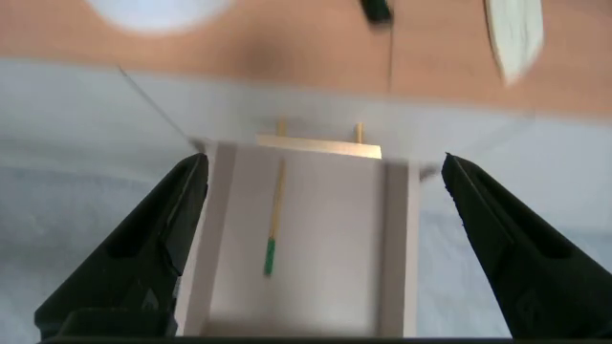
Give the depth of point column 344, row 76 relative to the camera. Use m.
0.227 m.
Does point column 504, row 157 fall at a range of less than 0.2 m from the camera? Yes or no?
No.
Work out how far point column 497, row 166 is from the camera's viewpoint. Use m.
0.368 m.
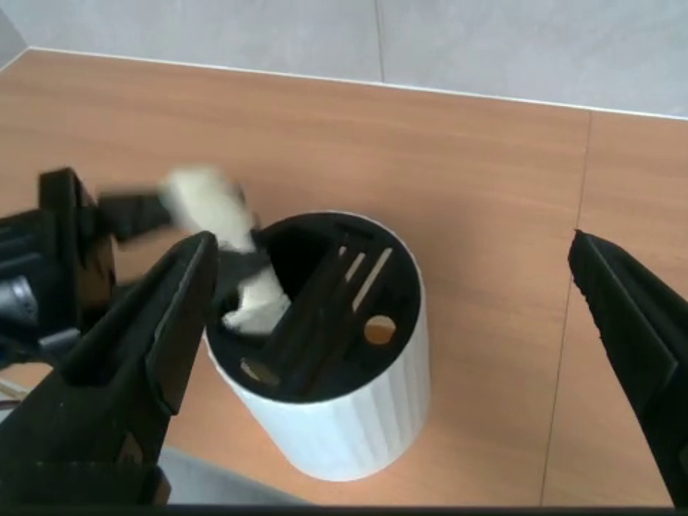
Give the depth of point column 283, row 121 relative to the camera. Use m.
0.689 m.
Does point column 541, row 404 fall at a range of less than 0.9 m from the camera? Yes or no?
Yes.
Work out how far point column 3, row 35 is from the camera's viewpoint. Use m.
0.884 m.
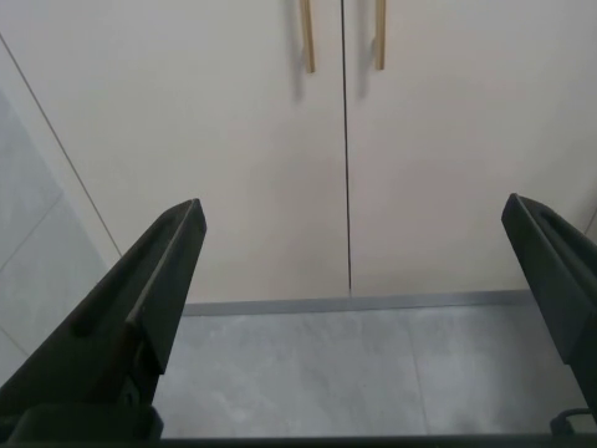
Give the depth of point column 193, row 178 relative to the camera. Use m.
0.578 m.
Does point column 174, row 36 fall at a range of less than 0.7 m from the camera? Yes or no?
Yes.
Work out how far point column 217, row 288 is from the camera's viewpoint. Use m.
0.736 m.
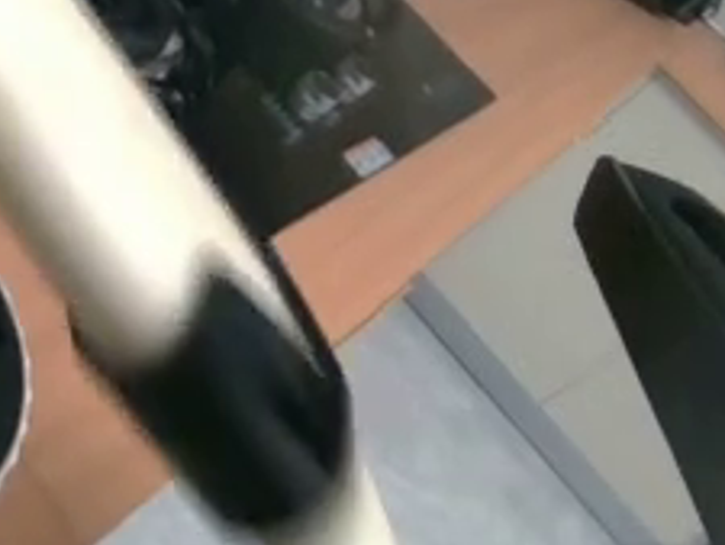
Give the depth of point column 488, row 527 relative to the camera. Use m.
2.161 m.
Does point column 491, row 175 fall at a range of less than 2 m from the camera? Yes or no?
Yes.
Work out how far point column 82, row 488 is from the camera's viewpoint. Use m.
0.501 m.
